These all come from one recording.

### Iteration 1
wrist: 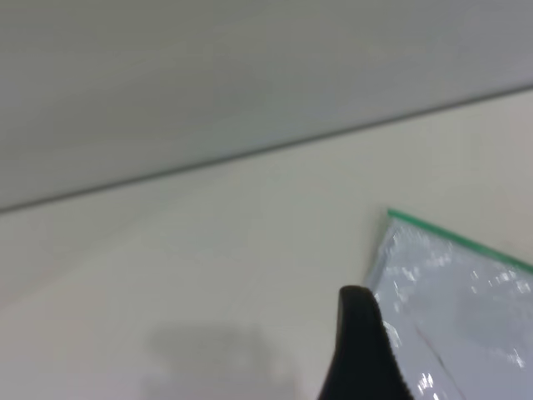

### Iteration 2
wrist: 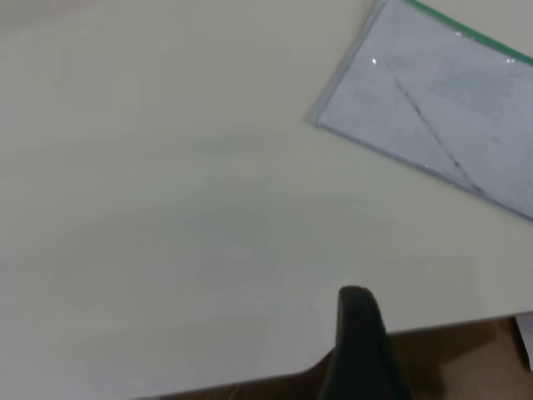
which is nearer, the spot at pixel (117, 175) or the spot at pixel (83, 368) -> The spot at pixel (83, 368).
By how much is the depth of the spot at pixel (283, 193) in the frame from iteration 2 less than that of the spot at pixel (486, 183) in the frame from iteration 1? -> 4.7 inches.
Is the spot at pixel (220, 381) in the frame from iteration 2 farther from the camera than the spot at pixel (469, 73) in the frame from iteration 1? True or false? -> False.
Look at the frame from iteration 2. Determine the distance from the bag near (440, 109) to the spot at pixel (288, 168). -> 8.2 inches.
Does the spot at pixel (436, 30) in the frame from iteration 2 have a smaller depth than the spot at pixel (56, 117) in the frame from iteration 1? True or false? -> False.
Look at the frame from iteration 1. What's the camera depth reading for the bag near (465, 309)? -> 25.2 inches.
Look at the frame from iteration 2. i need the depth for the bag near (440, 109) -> 24.9 inches.
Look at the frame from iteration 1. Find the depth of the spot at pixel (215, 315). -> 24.6 inches.
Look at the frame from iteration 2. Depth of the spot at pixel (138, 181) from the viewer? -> 22.6 inches.
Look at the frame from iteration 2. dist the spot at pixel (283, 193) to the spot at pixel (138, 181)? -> 6.4 inches.
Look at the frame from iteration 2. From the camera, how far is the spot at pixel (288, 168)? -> 23.3 inches.
